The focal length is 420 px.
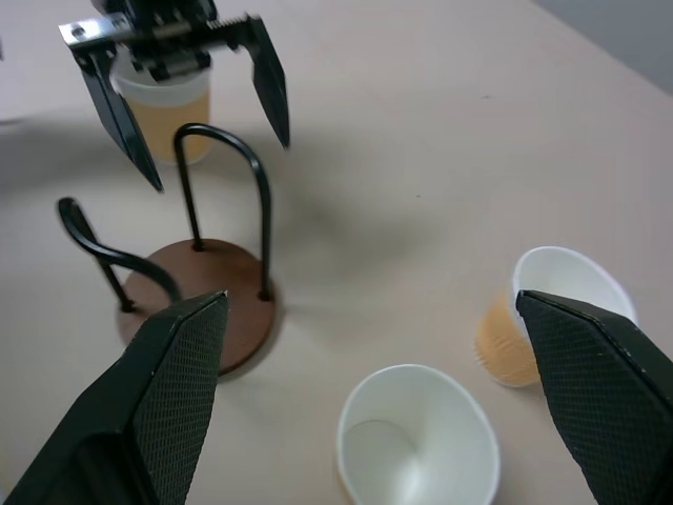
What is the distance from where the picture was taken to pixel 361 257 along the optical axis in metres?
0.326

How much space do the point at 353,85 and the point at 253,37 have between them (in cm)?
22.9

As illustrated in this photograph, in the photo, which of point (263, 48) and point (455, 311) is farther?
point (455, 311)

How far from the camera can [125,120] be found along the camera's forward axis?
20.8 cm

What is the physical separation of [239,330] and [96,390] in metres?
0.215

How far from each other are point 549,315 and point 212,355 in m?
0.074

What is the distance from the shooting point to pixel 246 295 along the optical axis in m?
0.288

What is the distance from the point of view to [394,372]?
20.3 cm

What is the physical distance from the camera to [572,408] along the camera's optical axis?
0.264 feet

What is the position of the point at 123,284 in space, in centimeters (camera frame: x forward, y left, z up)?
(28.1, 14.1, -2.1)

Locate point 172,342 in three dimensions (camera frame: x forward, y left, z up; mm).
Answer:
(71, 27, -15)

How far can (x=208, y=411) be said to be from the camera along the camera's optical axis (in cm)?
8.7

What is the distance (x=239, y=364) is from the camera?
264 millimetres

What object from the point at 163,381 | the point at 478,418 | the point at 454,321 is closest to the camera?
the point at 163,381

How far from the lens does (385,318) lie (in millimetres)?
302

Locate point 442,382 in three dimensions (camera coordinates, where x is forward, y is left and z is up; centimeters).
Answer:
(20.3, -5.4, -6.3)

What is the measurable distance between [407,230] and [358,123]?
133 millimetres

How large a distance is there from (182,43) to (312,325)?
7.48 inches

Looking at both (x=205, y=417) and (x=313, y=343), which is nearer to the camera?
(x=205, y=417)

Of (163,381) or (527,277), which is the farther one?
(527,277)

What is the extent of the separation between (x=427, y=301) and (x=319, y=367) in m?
0.099

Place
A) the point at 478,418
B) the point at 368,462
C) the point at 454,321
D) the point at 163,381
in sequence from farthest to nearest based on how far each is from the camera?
the point at 454,321 → the point at 368,462 → the point at 478,418 → the point at 163,381

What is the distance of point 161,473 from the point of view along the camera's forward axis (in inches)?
2.54
